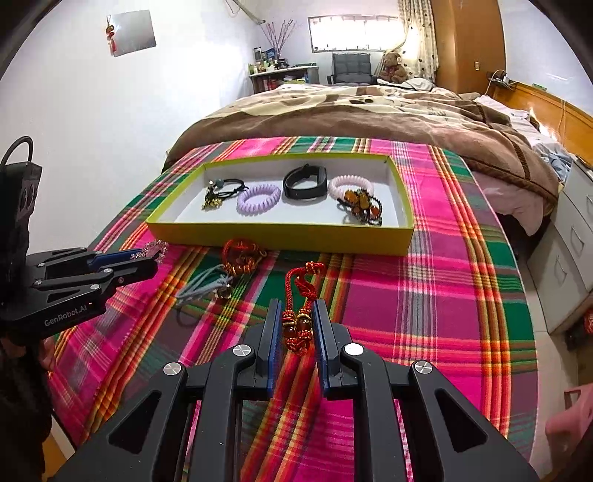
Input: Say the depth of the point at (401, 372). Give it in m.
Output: The point at (401, 372) sits about 0.066 meters away.
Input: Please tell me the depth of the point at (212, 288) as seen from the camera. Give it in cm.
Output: 17.4 centimeters.
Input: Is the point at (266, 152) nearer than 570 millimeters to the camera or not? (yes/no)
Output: Yes.
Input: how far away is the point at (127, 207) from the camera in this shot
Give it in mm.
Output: Around 338 millimeters.
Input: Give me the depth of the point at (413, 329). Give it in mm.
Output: The depth is 139 millimeters.
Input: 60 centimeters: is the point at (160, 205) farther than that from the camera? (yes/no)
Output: No.
